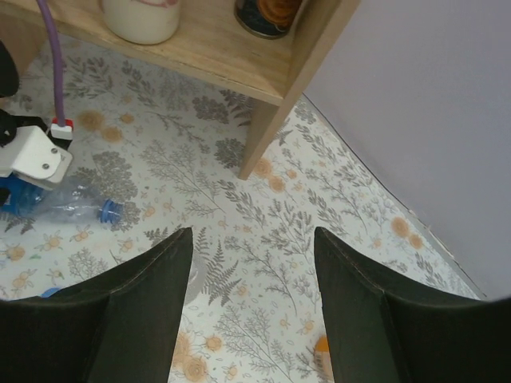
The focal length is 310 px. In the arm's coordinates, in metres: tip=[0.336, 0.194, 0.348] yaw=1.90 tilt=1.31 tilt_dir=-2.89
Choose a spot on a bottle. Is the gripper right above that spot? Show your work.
Bottle: pixel (142, 21)
Spot straight below the gripper: (189, 301)
Error right in the image ≈ -0.086 m
Error up in the image ≈ 0.222 m
Image right, in the arm's axes = (cos(yaw), sin(yaw)) = (cos(1.90), sin(1.90)) = (-0.323, 0.946)
Image up, in the arm's axes = (-sin(yaw), cos(yaw)) = (-0.946, -0.323)
Move = error right × image right + error up × image up = -0.086 × (-0.323, 0.946) + 0.222 × (-0.946, -0.323) = (-0.182, -0.153) m
Target = tip + move = (0.336, 0.194) + (-0.182, -0.153) = (0.154, 0.041) m
Length of the move = √((-0.182)² + (-0.153)²) = 0.238 m
Lined up (within 0.02 m)? 0.238 ≥ 0.02, so no
